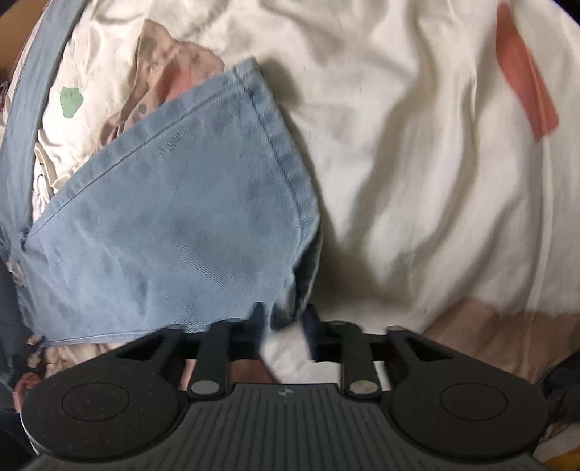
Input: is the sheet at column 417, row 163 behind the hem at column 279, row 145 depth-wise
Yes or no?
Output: No.
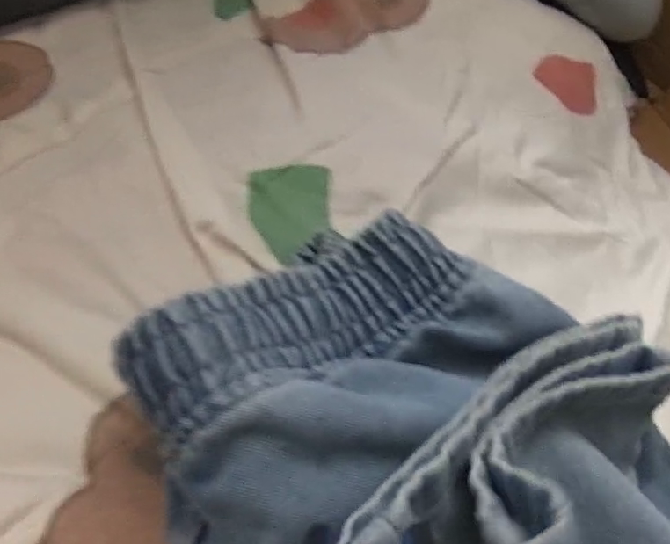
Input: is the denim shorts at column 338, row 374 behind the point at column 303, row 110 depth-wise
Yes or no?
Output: No.
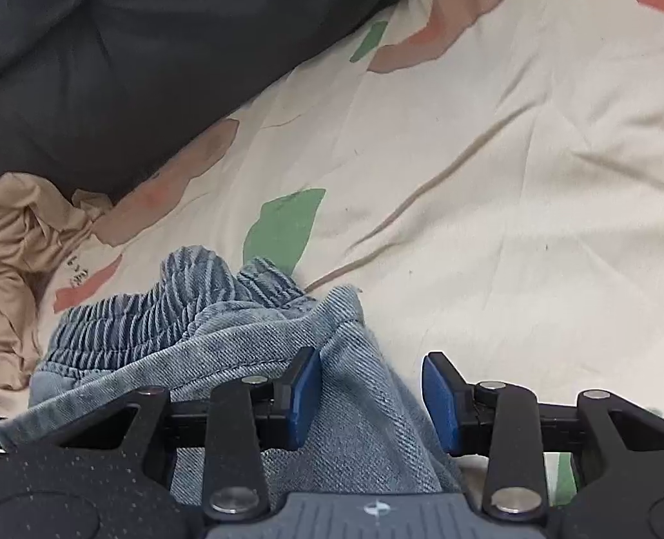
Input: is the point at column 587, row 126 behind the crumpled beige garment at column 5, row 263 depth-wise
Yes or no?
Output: No.
